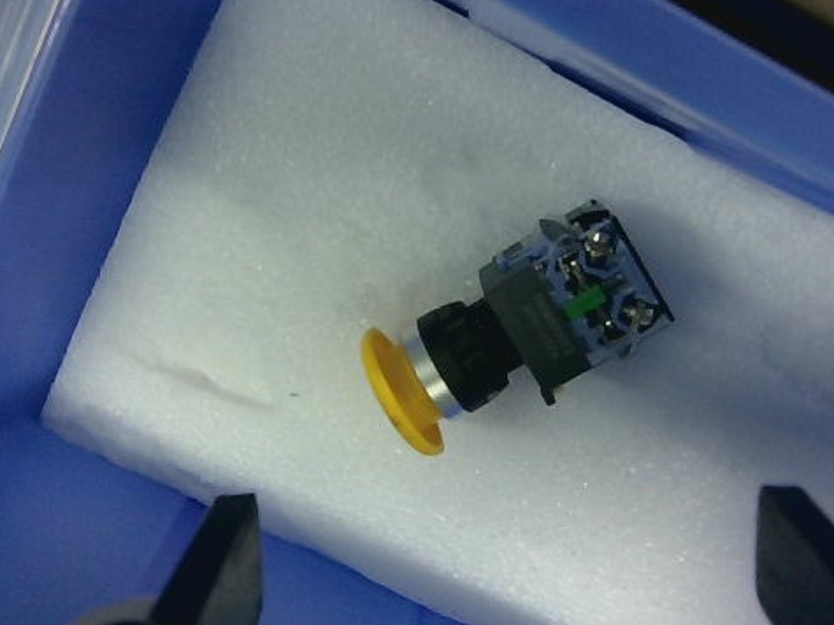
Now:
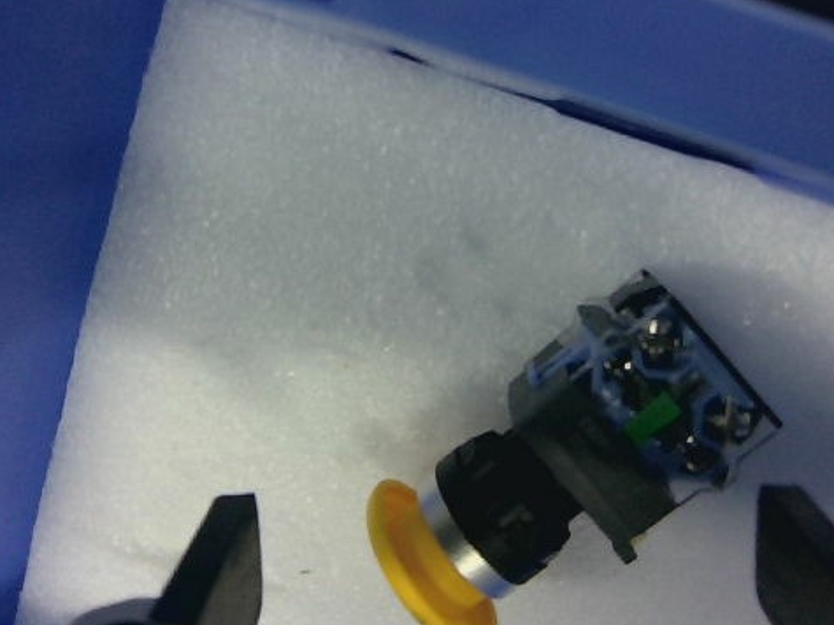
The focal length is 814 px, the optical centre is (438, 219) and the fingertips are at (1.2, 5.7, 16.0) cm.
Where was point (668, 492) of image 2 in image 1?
[587, 357]
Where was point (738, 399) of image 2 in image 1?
[647, 298]
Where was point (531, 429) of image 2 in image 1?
[495, 299]
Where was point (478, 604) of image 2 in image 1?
[431, 425]
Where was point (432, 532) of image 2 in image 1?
[411, 363]
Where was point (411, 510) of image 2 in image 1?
[396, 347]
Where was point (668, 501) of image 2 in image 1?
[586, 363]
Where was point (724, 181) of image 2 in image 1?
[663, 143]
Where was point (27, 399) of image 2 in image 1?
[87, 227]
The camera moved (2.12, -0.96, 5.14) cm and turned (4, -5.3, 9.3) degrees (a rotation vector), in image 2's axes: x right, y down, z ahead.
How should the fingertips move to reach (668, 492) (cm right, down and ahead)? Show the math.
In image 1: (587, 357)
Lens distortion: small
Corrected for the turn = (587, 357) rotated by (-4, 5.3, -9.3) degrees = (695, 387)
Parallax in y = 387 - 492 = -105 px
Pixels from centre = 387 - 219 = 168 px
Depth = (focal length * move down - pixels from centre * move ahead) / parallax = (814 * (-0.96) - 168 * 5.14) / (-105) = (-781.44 - 863.52) / (-105) = -1644.96 / (-105) = 15.7 cm
Right of the camera = (x - centre x) * depth / focal length = (668 - 438) * 15.7 / 814 = 4.4 cm
Down from the camera = (y - centre y) * depth / focal length = (492 - 219) * 15.7 / 814 = 5.3 cm
From the fingertips = (right, down, depth) - fingertips = (4.4, 5.3, 15.7) - (1.2, 5.7, 16.0) = (3.2, -0.4, -0.3) cm
Between the fingers? maybe
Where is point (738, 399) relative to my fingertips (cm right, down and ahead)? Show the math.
In image 1: (647, 298)
Lens distortion: small
Corrected for the turn = (647, 298) rotated by (-4, 5.3, -9.3) degrees = (746, 316)
Parallax in y = 316 - 399 = -83 px
Pixels from centre = 316 - 219 = 97 px
Depth = (focal length * move down - pixels from centre * move ahead) / parallax = (814 * (-0.96) - 97 * 5.14) / (-83) = (-781.44 - 498.58) / (-83) = -1280.02 / (-83) = 15.4 cm
Right of the camera = (x - centre x) * depth / focal length = (738 - 438) * 15.4 / 814 = 5.7 cm
Down from the camera = (y - centre y) * depth / focal length = (399 - 219) * 15.4 / 814 = 3.4 cm
From the fingertips = (right, down, depth) - fingertips = (5.7, 3.4, 15.4) - (1.2, 5.7, 16.0) = (4.5, -2.3, -0.6) cm
Between the fingers? no
